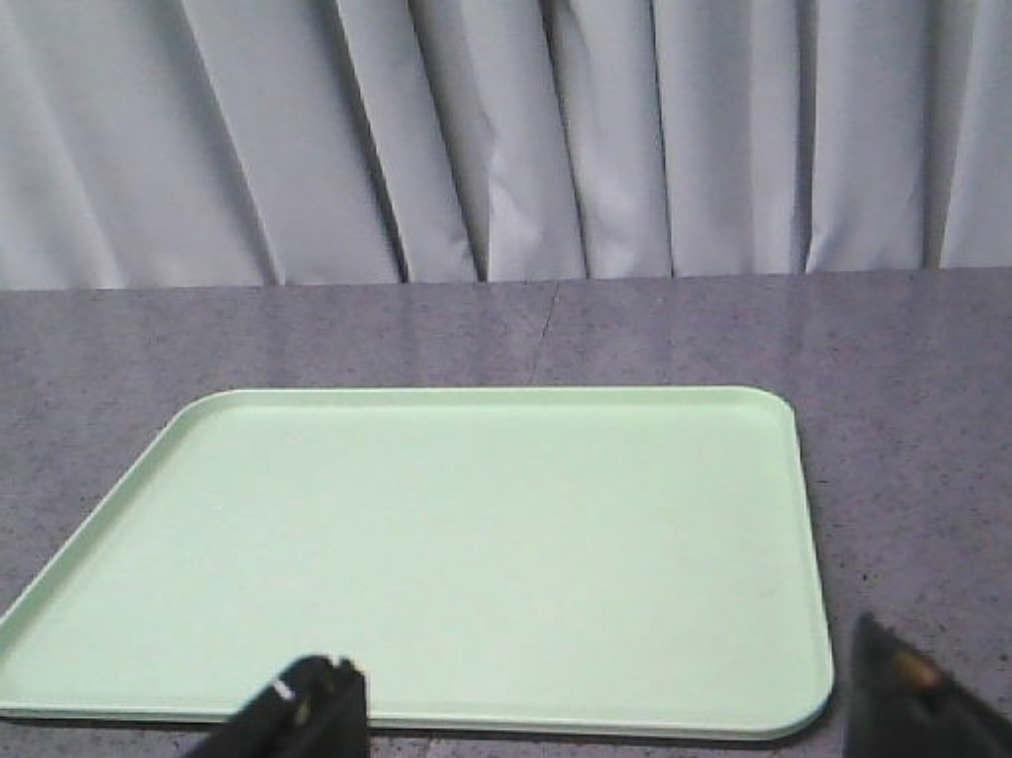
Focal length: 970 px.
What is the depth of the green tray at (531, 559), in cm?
48.0
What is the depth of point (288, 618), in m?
0.457
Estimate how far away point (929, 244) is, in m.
0.763
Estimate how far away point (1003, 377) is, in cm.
61.0
